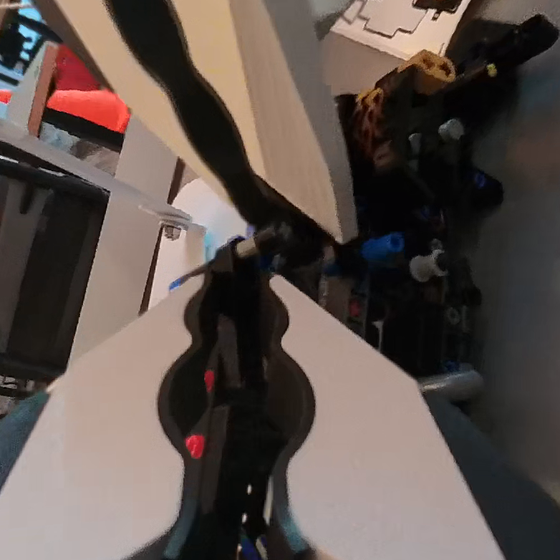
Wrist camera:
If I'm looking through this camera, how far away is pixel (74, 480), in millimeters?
Its depth is about 74 mm.

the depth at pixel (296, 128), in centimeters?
I'd estimate 12.1 cm.

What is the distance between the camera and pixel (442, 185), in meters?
Maybe 0.174 m.

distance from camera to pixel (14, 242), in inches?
Estimated at 51.3 in.

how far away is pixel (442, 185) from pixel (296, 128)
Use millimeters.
roughly 68 mm

